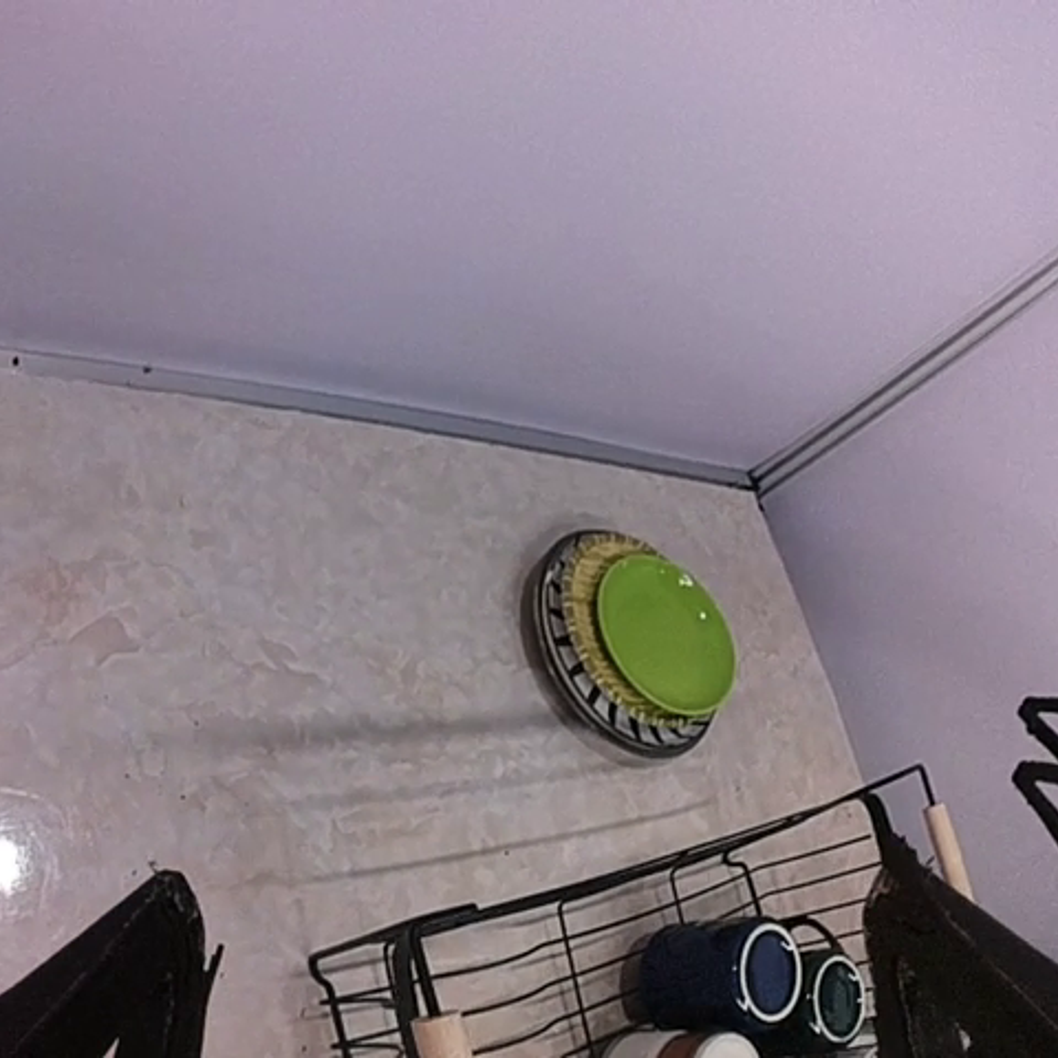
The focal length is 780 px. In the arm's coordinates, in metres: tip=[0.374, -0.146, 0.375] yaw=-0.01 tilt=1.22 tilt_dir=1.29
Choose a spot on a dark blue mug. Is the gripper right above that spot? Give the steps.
Dark blue mug: at (708, 975)
Where the gripper would land: (124, 982)
Error right in the image ≈ 0.343 m
Error up in the image ≈ 0.028 m
Image right, in the arm's axes = (cos(yaw), sin(yaw)) = (cos(-0.01), sin(-0.01)) = (1.000, -0.010)
Image up, in the arm's axes = (-sin(yaw), cos(yaw)) = (0.010, 1.000)
Move = error right × image right + error up × image up = 0.343 × (1.000, -0.010) + 0.028 × (0.010, 1.000) = (0.343, 0.025) m
Goal = tip + move = (0.374, -0.146) + (0.343, 0.025) = (0.717, -0.121) m
Length of the move = √(0.343² + 0.025²) = 0.344 m
Lined up (within 0.02 m)? 0.344 ≥ 0.02, so no
